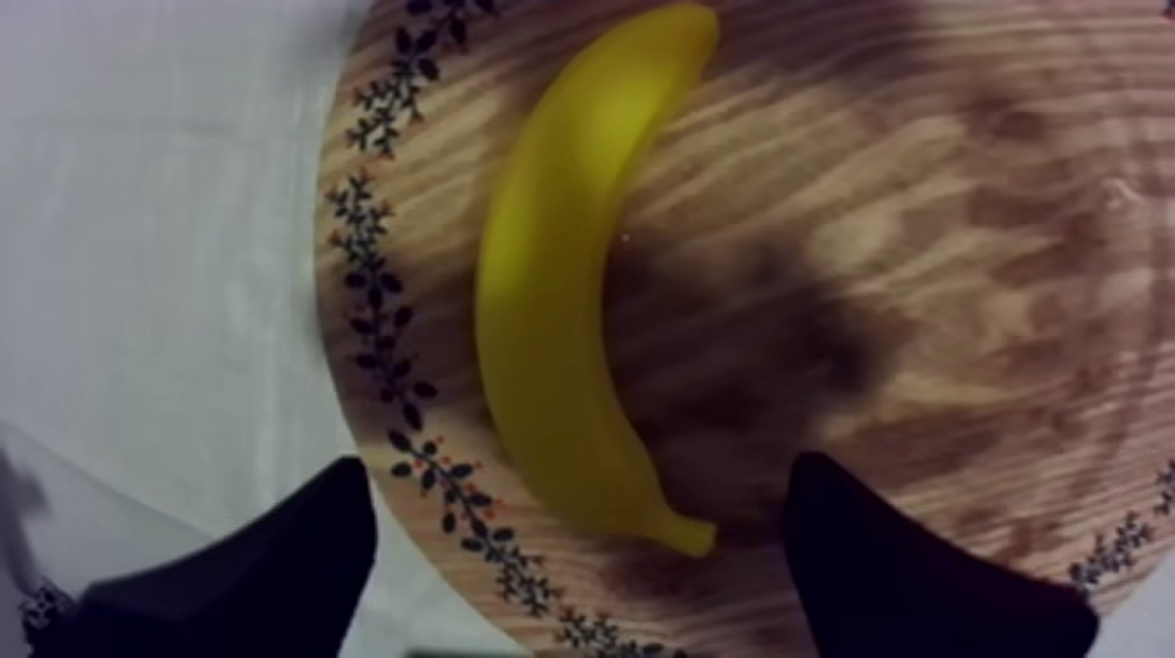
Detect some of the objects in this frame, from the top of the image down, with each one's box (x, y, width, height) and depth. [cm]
- round wooden plate: [315, 0, 860, 656]; 16.9 cm
- yellow banana: [476, 4, 243, 552]; 16.3 cm

